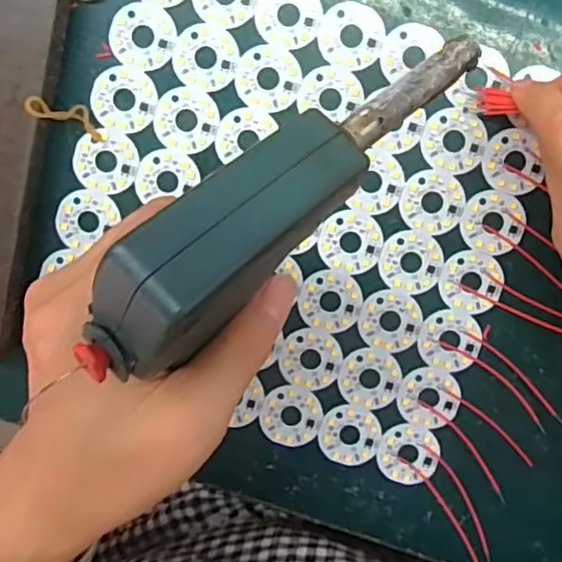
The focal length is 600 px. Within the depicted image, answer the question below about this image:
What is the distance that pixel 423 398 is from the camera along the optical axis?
0.309m

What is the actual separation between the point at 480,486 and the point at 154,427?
190mm

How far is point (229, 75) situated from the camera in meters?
0.275

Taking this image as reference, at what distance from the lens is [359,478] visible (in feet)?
1.058

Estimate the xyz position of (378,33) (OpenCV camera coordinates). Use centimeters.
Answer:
(4.5, -11.5, 26.5)

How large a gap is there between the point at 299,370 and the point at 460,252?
0.098 m

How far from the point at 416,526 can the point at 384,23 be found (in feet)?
0.822

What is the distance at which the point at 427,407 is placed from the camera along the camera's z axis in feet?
1.018

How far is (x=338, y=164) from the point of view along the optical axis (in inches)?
6.87

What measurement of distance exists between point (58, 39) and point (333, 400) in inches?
8.54

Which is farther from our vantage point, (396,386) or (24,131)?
(396,386)

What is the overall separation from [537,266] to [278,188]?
173 millimetres

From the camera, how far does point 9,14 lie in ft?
0.857

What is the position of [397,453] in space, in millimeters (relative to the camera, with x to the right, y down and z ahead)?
(59, 84, 316)

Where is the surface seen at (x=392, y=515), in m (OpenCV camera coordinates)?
(0.058, 0.117, 0.327)

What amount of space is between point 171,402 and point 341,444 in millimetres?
140

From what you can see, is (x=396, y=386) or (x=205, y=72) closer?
(x=205, y=72)

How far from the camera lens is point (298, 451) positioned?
32.2cm

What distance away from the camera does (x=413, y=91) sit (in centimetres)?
20.6

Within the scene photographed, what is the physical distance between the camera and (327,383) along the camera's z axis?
31.1 centimetres
